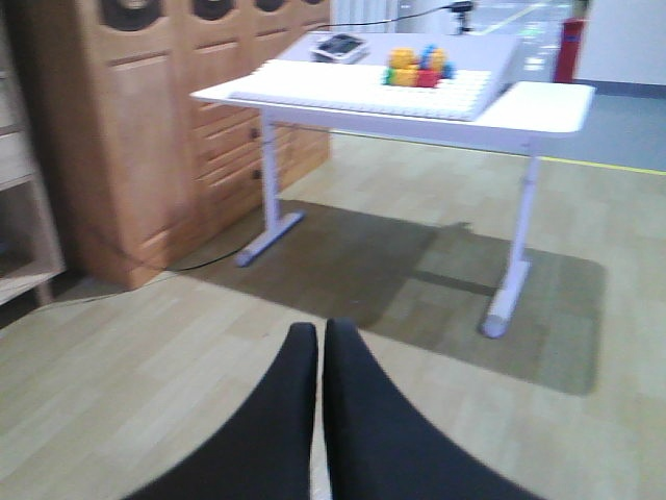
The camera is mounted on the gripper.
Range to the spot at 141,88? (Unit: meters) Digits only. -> 1.627
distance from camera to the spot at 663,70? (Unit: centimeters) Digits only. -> 395.1
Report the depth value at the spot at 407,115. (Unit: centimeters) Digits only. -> 134.7
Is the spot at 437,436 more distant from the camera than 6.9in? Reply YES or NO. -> NO.
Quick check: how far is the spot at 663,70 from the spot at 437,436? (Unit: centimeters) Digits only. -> 482.8
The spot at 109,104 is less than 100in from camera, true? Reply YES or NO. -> YES.
